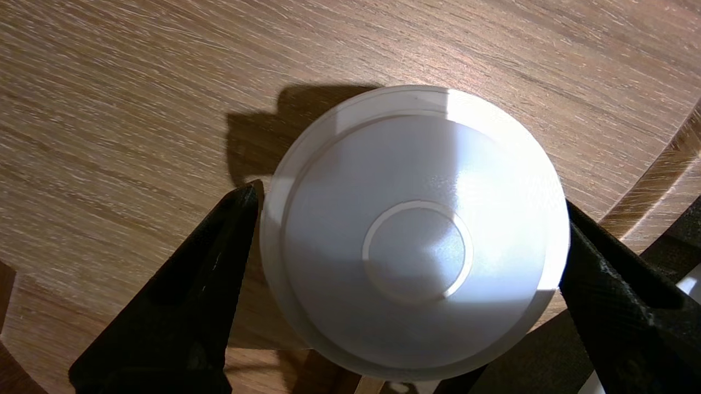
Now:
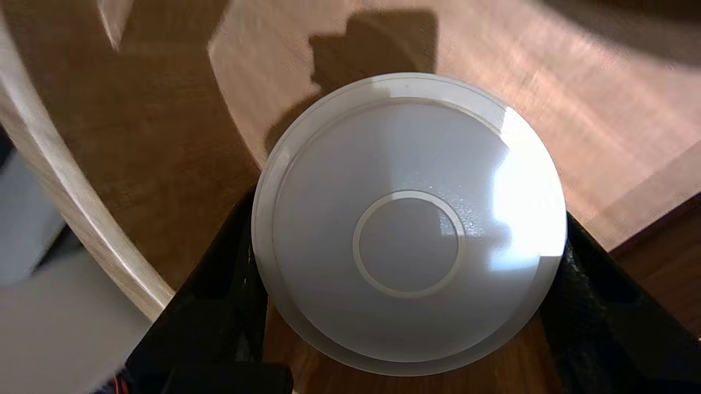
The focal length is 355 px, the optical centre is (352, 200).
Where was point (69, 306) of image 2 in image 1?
out of view
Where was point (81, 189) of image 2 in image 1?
out of view
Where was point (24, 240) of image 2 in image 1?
out of view
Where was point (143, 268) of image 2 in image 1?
out of view
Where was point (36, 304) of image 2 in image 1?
out of view
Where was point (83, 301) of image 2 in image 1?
out of view
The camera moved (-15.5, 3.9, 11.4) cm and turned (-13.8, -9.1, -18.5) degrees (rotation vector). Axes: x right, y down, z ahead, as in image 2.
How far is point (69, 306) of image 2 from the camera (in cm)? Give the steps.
Match in image 1: out of view, so can't triangulate
Depth by eye: about 14.3 cm
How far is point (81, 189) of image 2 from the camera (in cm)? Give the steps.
Match in image 1: out of view, so can't triangulate
Depth by eye: about 13.5 cm
